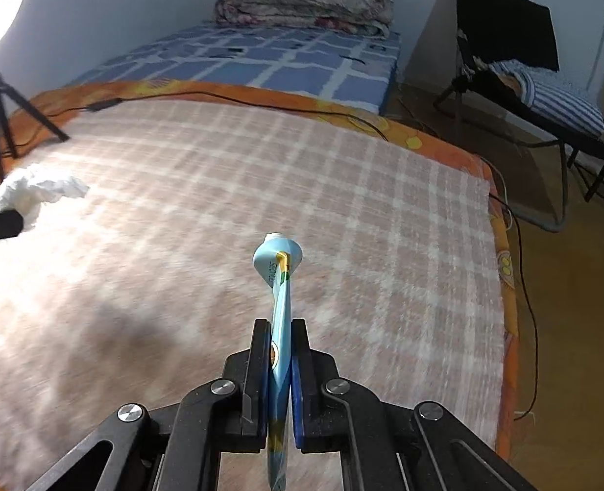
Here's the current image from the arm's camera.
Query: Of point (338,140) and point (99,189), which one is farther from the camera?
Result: Point (338,140)
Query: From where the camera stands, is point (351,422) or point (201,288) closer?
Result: Point (351,422)
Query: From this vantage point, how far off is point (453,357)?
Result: 198 mm
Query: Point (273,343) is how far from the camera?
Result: 96 mm
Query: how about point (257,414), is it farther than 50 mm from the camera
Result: Yes
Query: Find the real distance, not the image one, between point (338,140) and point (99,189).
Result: 283 mm
